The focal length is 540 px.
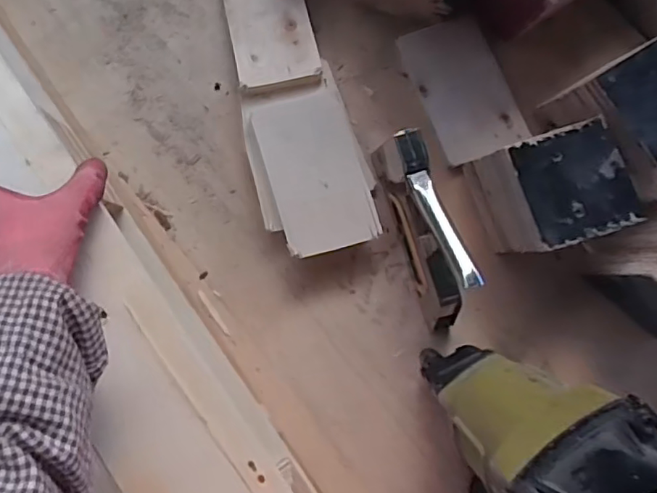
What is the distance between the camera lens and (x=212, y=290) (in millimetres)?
516

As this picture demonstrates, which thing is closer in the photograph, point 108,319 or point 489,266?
point 108,319

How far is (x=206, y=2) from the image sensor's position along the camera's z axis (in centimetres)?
52.2

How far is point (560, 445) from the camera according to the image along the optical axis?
1.078ft

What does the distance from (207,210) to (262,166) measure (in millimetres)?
73

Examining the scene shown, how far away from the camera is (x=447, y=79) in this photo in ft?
1.777

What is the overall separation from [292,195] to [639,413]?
285mm

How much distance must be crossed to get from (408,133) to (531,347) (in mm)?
238

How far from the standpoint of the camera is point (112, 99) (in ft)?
1.663

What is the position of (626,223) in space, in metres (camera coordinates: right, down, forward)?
(0.233, -0.023, 0.482)

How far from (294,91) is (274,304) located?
20.4cm

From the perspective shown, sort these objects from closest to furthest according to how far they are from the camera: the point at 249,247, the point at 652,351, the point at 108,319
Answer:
the point at 108,319
the point at 249,247
the point at 652,351

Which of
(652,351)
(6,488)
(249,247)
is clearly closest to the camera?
(6,488)

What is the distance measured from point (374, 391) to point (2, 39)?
1.578ft

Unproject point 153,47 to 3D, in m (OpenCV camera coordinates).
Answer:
(-0.181, -0.205, 0.515)

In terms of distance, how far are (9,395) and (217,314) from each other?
27.7 centimetres

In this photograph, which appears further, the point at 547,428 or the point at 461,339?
the point at 461,339

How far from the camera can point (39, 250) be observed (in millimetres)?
310

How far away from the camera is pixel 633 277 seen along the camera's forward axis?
0.507 m

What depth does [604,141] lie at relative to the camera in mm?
481

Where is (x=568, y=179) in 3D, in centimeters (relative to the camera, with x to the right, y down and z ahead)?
(19.0, -5.8, 47.7)

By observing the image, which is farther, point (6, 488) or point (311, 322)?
point (311, 322)

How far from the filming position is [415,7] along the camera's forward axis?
519 mm
